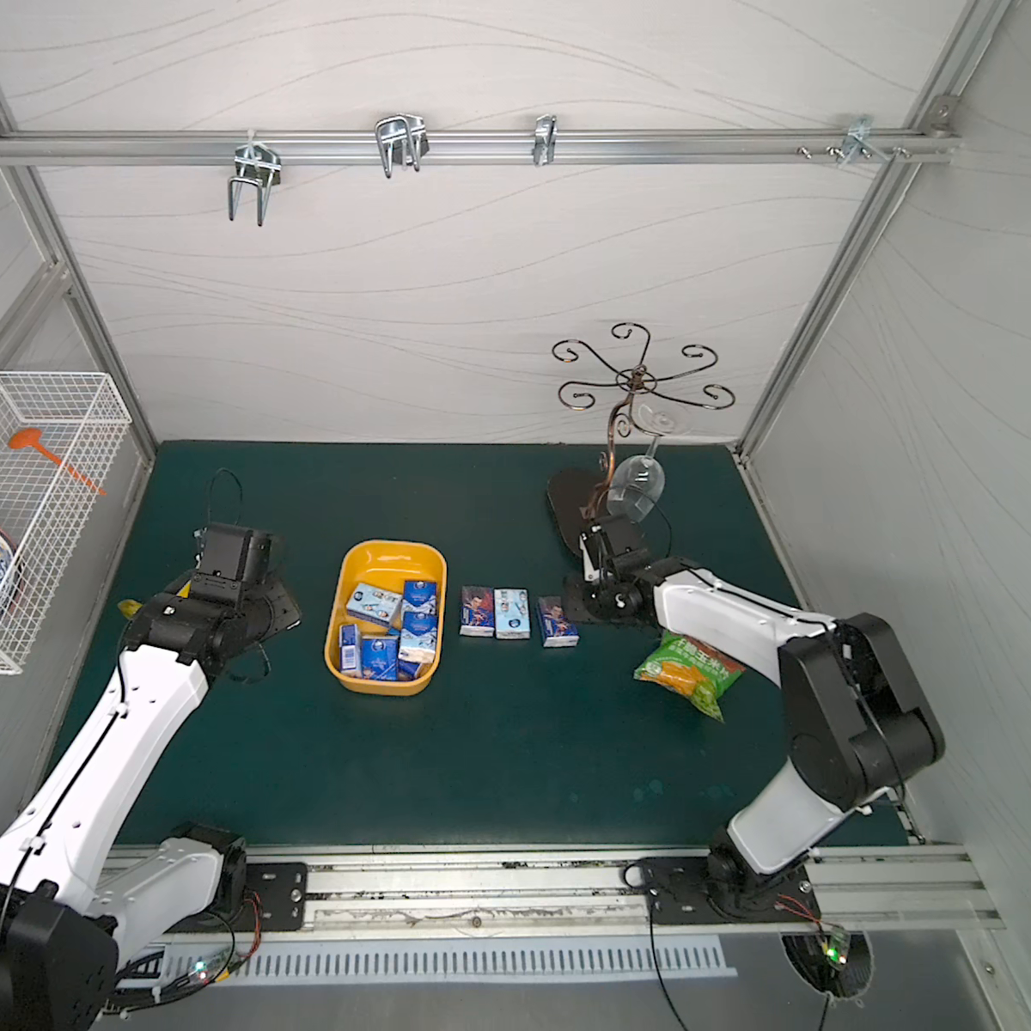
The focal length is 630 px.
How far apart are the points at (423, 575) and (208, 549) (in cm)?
48.9
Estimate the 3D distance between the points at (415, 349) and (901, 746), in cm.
87.2
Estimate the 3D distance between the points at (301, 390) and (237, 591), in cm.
64.5
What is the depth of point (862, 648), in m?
0.517
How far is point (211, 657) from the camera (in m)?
0.536
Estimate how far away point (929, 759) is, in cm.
48.2
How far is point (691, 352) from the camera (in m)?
0.902
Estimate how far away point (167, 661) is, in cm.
50.9
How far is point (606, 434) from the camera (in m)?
0.989
